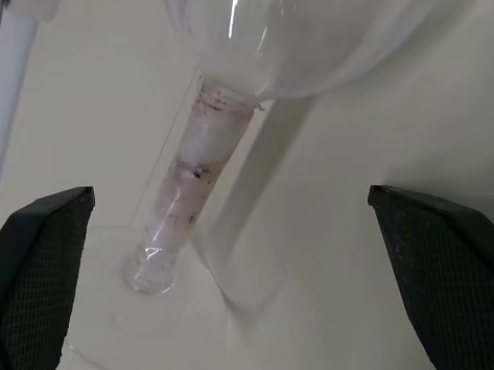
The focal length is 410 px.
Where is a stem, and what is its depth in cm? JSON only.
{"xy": [219, 118], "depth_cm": 10.7}
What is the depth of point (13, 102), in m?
0.590
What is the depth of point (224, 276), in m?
0.161
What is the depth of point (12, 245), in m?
0.067
